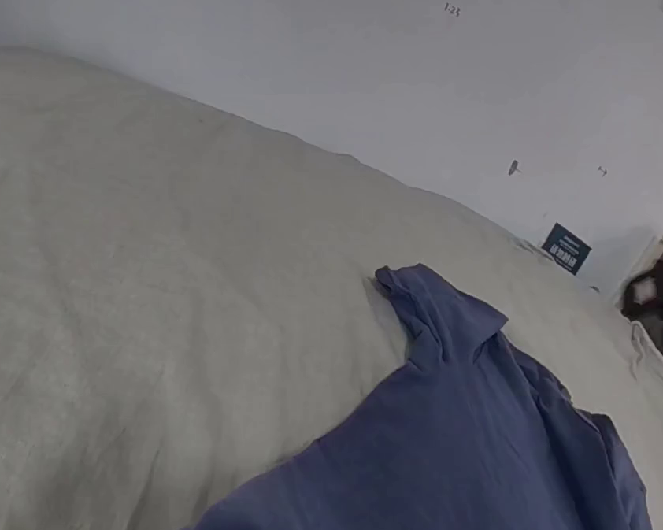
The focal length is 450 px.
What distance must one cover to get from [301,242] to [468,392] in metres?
0.247

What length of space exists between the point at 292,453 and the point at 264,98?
3.252ft

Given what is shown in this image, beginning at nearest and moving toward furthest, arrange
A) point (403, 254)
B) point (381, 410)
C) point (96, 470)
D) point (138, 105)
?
point (96, 470) → point (381, 410) → point (403, 254) → point (138, 105)

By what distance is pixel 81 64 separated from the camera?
916 millimetres

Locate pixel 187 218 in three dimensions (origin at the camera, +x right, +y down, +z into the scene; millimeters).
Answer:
(-147, -51, 452)

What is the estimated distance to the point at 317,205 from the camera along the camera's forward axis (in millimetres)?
669

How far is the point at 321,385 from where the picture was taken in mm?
340

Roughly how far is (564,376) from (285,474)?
1.786 feet

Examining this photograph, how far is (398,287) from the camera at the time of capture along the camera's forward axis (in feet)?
1.659

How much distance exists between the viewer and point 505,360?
0.514 meters

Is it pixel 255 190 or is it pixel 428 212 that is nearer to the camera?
pixel 255 190

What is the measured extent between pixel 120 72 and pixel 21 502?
1129 millimetres

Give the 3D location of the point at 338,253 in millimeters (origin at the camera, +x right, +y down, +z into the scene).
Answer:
(10, -14, 551)

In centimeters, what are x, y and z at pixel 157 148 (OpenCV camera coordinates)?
(-23.4, -17.2, 59.0)

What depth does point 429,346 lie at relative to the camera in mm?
454

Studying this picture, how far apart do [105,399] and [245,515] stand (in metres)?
0.109

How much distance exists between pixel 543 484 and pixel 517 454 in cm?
4.1

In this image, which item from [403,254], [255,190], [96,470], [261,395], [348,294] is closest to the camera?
[96,470]

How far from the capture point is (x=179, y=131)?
70.4 centimetres

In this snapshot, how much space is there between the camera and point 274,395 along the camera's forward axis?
0.304m

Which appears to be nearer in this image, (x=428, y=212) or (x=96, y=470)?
(x=96, y=470)

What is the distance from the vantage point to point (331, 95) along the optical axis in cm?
110.1

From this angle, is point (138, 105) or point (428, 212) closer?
point (138, 105)
